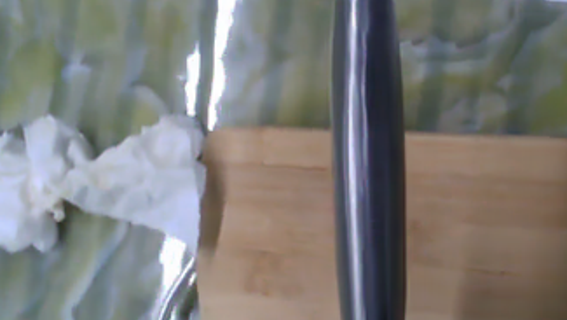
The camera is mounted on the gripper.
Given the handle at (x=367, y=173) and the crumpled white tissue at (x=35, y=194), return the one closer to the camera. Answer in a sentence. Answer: The handle is the nearer one.
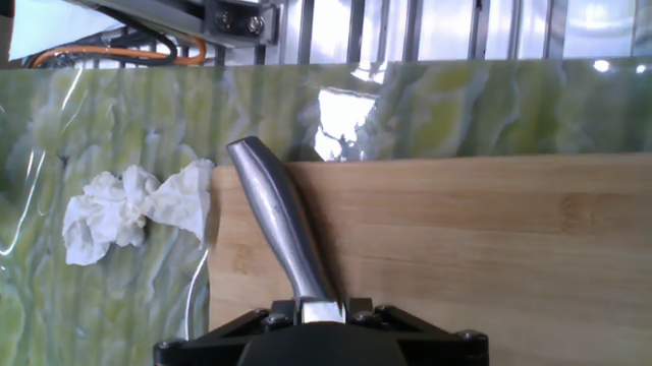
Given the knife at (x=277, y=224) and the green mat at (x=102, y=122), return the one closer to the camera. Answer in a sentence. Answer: The knife is the nearer one.
